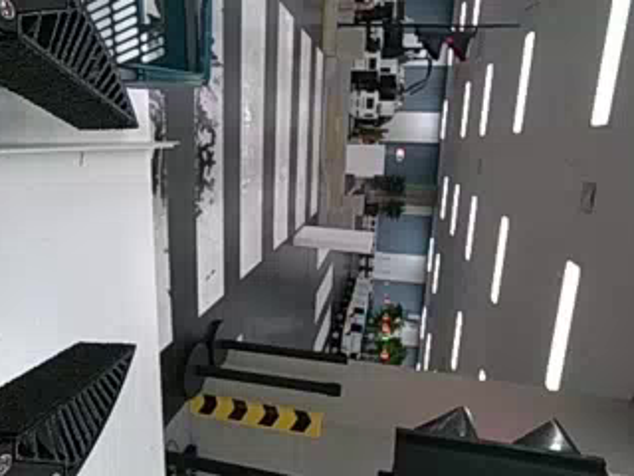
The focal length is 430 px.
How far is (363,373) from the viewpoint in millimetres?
3011

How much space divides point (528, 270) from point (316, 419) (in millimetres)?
3646

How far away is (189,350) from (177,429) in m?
0.441

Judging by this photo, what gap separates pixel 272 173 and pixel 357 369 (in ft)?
6.214

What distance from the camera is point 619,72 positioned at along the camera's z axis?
11.189 ft

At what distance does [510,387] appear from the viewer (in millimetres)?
2909

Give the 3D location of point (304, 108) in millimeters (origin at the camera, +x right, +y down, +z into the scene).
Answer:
(-157, -1511, 4985)

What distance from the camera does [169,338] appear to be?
221.7cm

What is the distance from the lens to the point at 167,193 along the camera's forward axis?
208.5cm

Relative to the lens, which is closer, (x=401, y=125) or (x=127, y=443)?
(x=127, y=443)

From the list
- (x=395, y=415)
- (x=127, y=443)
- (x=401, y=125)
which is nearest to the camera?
(x=127, y=443)

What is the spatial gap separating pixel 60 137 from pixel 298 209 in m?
4.763

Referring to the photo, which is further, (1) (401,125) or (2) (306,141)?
(1) (401,125)

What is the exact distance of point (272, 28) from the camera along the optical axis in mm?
3544

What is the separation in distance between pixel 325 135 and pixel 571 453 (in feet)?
18.780

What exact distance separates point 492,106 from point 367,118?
2.470 metres

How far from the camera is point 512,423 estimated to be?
8.327 ft

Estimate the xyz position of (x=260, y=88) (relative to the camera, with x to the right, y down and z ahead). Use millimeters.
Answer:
(-454, -1197, 3398)

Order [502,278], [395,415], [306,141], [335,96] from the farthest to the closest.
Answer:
1. [335,96]
2. [502,278]
3. [306,141]
4. [395,415]

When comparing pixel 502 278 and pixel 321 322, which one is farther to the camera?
pixel 321 322

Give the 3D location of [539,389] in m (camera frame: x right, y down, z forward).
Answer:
(1.452, 0.993, 2.903)

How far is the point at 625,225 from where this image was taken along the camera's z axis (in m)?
3.150

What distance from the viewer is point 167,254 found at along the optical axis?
2.132 meters
